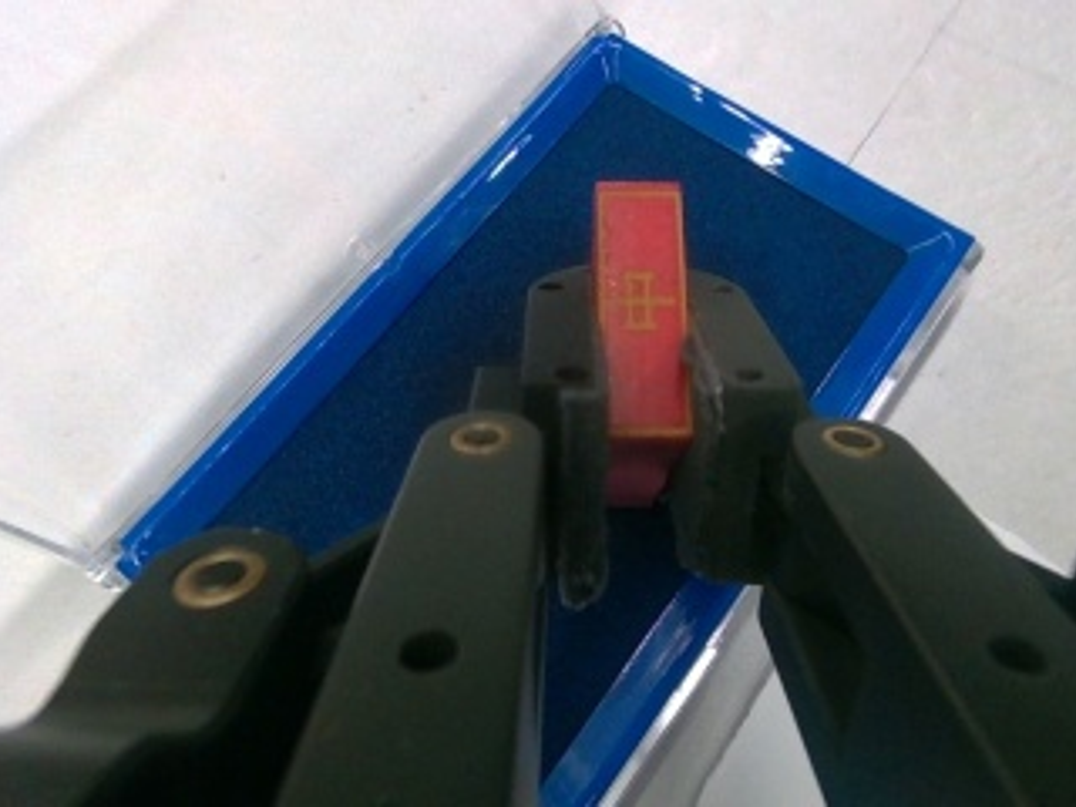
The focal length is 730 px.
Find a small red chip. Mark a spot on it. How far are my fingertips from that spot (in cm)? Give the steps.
Where the fingertips would meet: at (610, 372), depth ~ 10.8 cm
Small red chip: at (640, 257), depth ~ 10.3 cm
Ahead = object depth - fingertip depth = 10.3 - 10.8 = -0.5 cm
Right of the fingertips ~ 0.4 cm
Down from the fingertips ~ -1.6 cm
Total distance = sqrt(ahead**2 + right**2 + down**2) = sqrt((-0.5)**2 + 0.4**2 + (-1.6)**2) = 1.7 cm
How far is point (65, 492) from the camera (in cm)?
13.6
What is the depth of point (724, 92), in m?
0.160
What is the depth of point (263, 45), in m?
0.168
